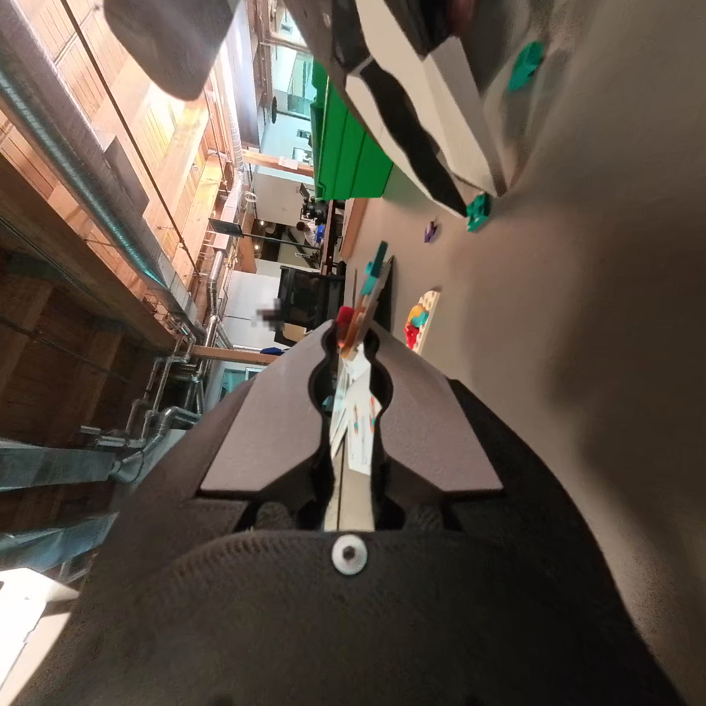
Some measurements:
How far from the camera would you say the green bin near [352, 153] is in metres?
0.38

How far away does pixel [134, 138] sit from the point where this was shot in metres?
3.45

Of pixel [120, 295] and pixel [322, 13], which has the smaller depth?
pixel [322, 13]

Give an estimate of the distance between pixel [134, 138] and the green bin near [352, 153]. Measure in metres.
4.57

How far does pixel [152, 223] lie from the point of view of this shot in metres?
4.28

Looking at this photo, what's the depth of pixel [111, 69] in metres?
3.50

